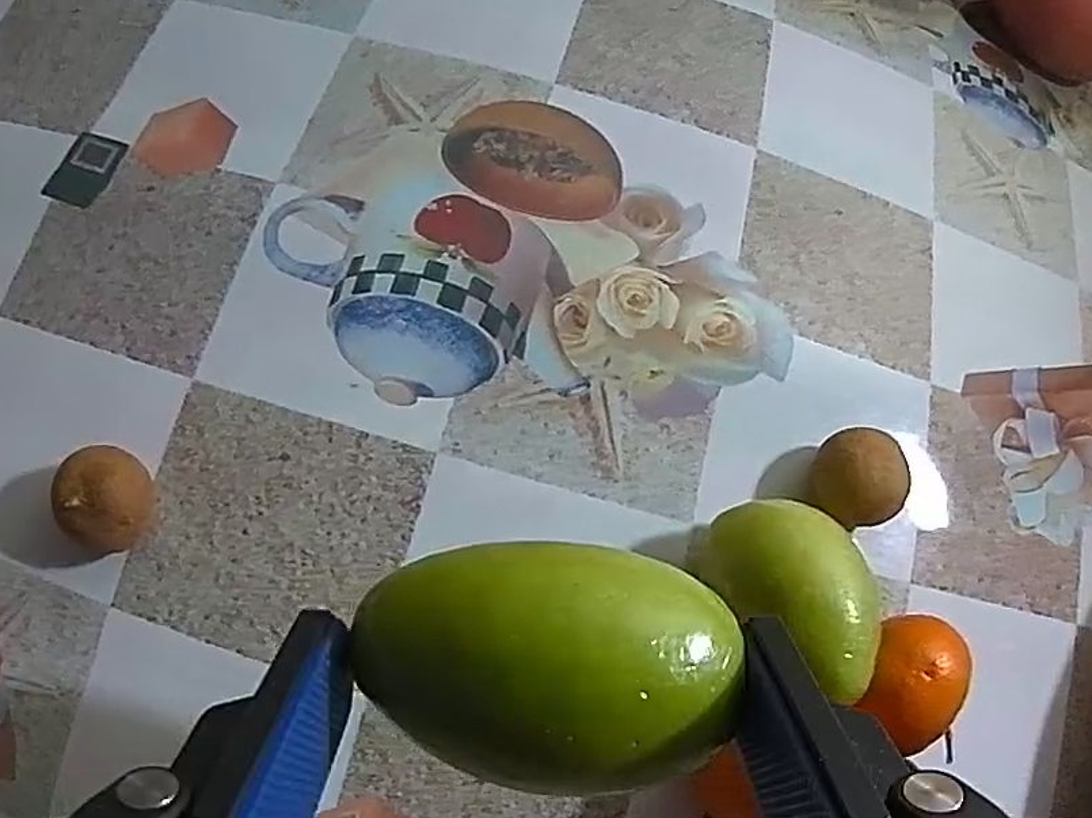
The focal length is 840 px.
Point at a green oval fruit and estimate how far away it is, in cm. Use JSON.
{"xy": [556, 669], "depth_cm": 10.3}
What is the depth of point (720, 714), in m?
0.106
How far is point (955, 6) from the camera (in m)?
0.304
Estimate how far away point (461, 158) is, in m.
0.237
